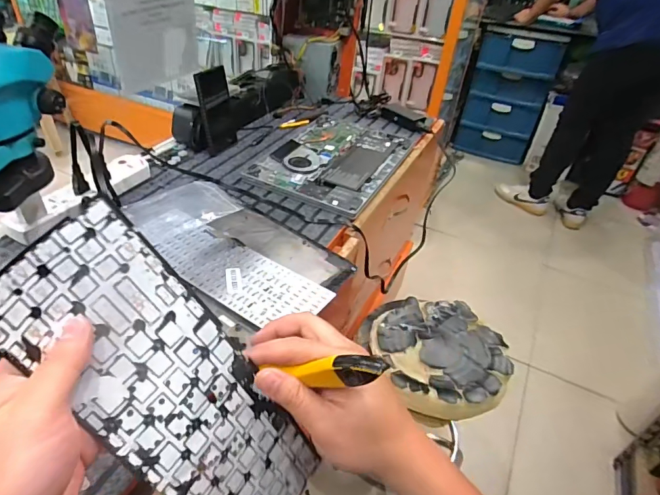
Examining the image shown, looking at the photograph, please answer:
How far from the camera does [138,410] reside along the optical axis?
280mm

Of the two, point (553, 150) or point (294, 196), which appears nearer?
point (294, 196)

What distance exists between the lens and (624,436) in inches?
52.20

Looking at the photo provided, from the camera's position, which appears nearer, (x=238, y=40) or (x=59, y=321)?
(x=59, y=321)

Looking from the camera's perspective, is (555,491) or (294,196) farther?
(555,491)

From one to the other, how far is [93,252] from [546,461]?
134.9 centimetres

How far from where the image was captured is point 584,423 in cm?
135.5

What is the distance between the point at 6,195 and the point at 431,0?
148.9cm

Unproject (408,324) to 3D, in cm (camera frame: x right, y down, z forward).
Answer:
(17.3, 17.4, 99.7)

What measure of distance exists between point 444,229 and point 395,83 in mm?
759

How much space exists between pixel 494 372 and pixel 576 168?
1881 millimetres

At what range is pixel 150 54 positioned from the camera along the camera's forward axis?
804 millimetres

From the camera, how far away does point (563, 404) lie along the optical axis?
1.376 meters

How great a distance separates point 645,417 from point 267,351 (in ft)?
4.650

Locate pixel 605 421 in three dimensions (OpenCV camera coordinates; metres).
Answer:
(0.806, 0.513, 1.356)

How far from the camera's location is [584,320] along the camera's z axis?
1576mm

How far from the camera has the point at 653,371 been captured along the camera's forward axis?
1.354 meters

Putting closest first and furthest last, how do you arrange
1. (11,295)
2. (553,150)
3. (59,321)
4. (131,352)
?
(11,295) → (59,321) → (131,352) → (553,150)

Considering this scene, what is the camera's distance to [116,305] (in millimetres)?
277

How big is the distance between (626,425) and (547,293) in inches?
20.80

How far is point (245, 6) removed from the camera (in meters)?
1.811

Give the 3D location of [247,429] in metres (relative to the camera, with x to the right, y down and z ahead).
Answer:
(-0.066, 0.144, 0.337)

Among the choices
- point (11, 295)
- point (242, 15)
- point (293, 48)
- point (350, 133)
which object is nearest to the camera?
point (11, 295)
